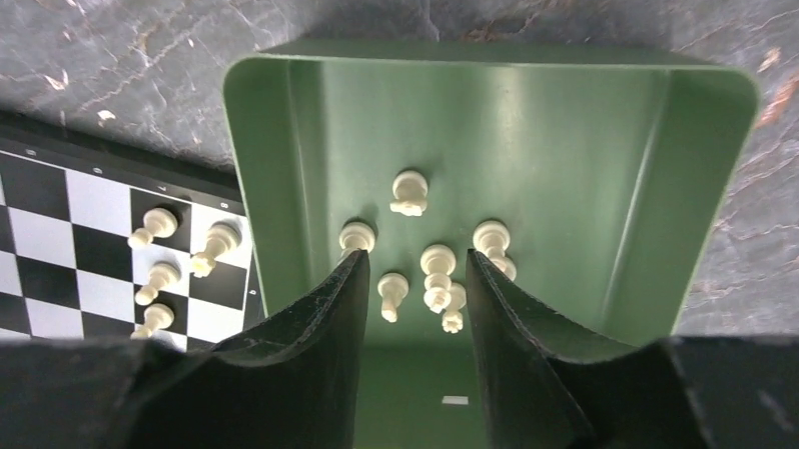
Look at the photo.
If the image gets a direction arrow showing which way the cream-white pawn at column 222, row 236 must move to reach the gripper, does it point left or right? right
If a plan requires the cream-white pawn to be right of the gripper in the camera view, is that requirement met? no
